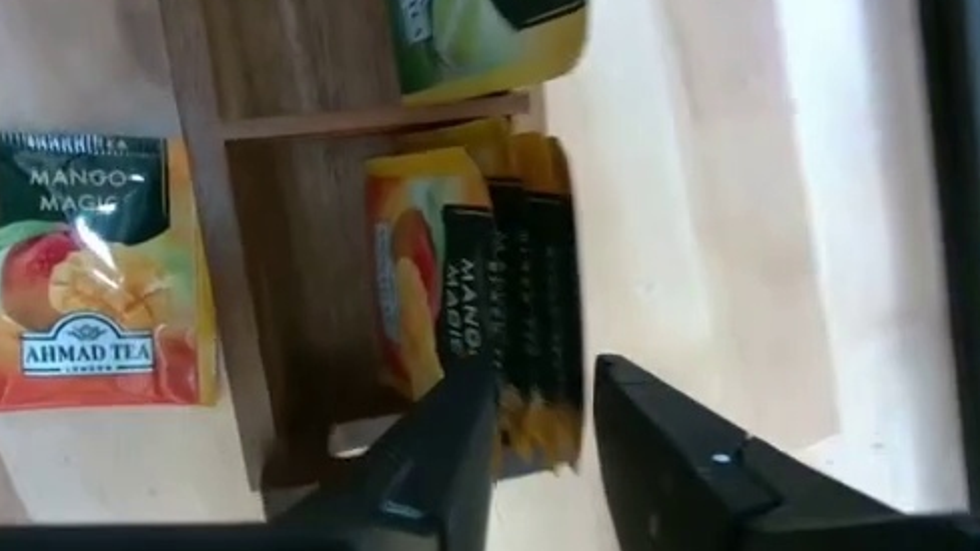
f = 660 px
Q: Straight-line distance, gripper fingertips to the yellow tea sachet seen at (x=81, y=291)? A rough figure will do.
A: 14 cm.
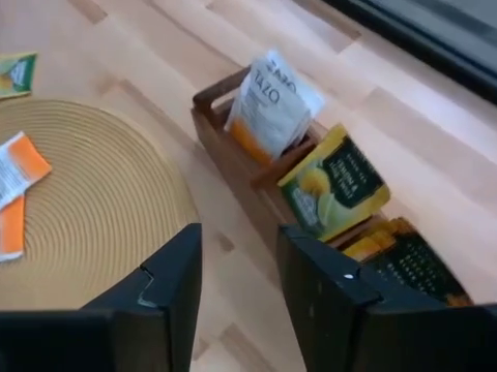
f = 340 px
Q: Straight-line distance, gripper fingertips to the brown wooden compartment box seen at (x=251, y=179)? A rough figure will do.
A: 18 cm.
